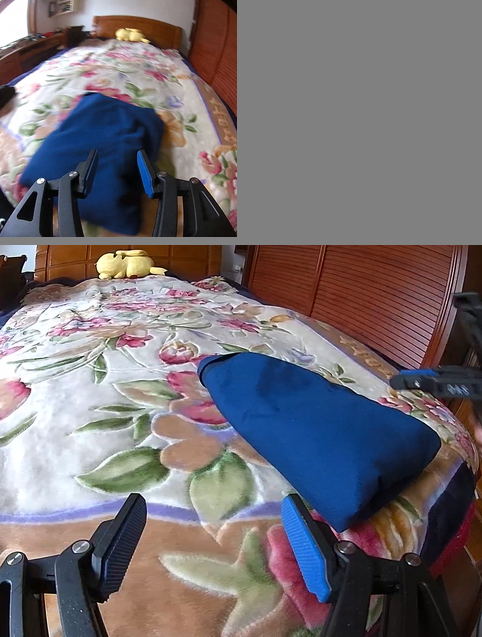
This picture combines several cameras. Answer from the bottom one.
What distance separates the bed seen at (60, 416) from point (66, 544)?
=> 18.8 cm
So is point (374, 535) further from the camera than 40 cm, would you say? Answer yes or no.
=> no
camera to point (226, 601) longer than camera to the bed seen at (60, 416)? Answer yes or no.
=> no
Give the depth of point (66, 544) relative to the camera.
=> 14.3 cm
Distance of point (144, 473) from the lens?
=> 22.1 cm
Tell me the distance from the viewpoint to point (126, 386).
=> 34.1 cm
